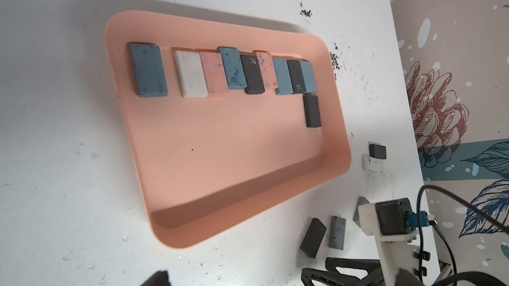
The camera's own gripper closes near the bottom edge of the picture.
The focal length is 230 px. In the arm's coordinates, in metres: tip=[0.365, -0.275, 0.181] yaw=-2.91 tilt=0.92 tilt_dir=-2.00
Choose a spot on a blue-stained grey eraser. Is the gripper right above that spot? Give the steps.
Blue-stained grey eraser: pixel (337, 237)
Where the gripper would land: (182, 241)
Offset right in the image ≈ 0.238 m
Offset up in the image ≈ -0.019 m
Image right, in the arm's axes = (cos(yaw), sin(yaw)) = (cos(-2.91), sin(-2.91)) = (-0.973, -0.230)
Image up, in the arm's axes = (-sin(yaw), cos(yaw)) = (0.230, -0.973)
Move = offset right * image right + offset up * image up = 0.238 * (-0.973, -0.230) + (-0.019) * (0.230, -0.973) = (-0.236, -0.036) m
Goal = tip + move = (0.365, -0.275) + (-0.236, -0.036) = (0.129, -0.311) m
Distance to move = sqrt((-0.236)^2 + (-0.036)^2) = 0.239 m
Lined up (within 0.02 m)? 0.239 >= 0.02, so no
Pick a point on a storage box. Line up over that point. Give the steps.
Storage box: pixel (224, 151)
Where the gripper would land: (182, 241)
Offset right in the image ≈ 0.046 m
Offset up in the image ≈ 0.083 m
Image right, in the arm's axes = (cos(yaw), sin(yaw)) = (cos(-2.91), sin(-2.91)) = (-0.973, -0.230)
Image up, in the arm's axes = (-sin(yaw), cos(yaw)) = (0.230, -0.973)
Move = offset right * image right + offset up * image up = 0.046 * (-0.973, -0.230) + 0.083 * (0.230, -0.973) = (-0.026, -0.091) m
Goal = tip + move = (0.365, -0.275) + (-0.026, -0.091) = (0.339, -0.366) m
Distance to move = sqrt((-0.026)^2 + (-0.091)^2) = 0.095 m
Lined up to begin with (within 0.02 m)? 0.095 >= 0.02, so no
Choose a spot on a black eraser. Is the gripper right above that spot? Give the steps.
Black eraser: pixel (313, 237)
Where the gripper would land: (182, 241)
Offset right in the image ≈ 0.188 m
Offset up in the image ≈ -0.016 m
Image right, in the arm's axes = (cos(yaw), sin(yaw)) = (cos(-2.91), sin(-2.91)) = (-0.973, -0.230)
Image up, in the arm's axes = (-sin(yaw), cos(yaw)) = (0.230, -0.973)
Move = offset right * image right + offset up * image up = 0.188 * (-0.973, -0.230) + (-0.016) * (0.230, -0.973) = (-0.187, -0.028) m
Goal = tip + move = (0.365, -0.275) + (-0.187, -0.028) = (0.178, -0.303) m
Distance to move = sqrt((-0.187)^2 + (-0.028)^2) = 0.189 m
Lined up (within 0.02 m)? 0.189 >= 0.02, so no
